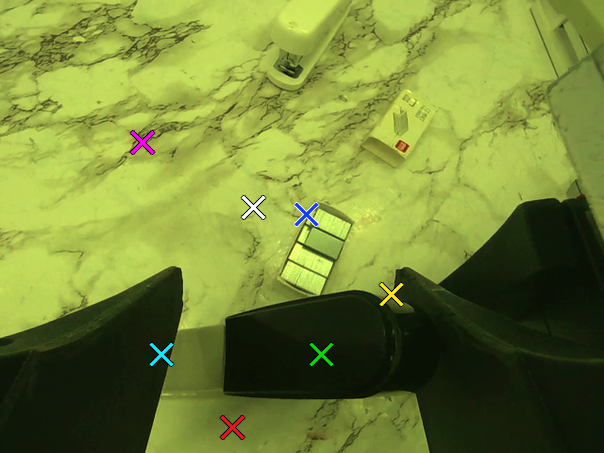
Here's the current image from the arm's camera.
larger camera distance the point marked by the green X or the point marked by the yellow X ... point marked by the yellow X
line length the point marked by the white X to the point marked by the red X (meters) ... 0.129
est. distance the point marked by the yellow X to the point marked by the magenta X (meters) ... 0.191
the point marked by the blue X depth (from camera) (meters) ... 0.247
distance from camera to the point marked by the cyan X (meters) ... 0.126
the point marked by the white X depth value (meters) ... 0.242
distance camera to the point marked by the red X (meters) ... 0.199
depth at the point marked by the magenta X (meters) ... 0.243
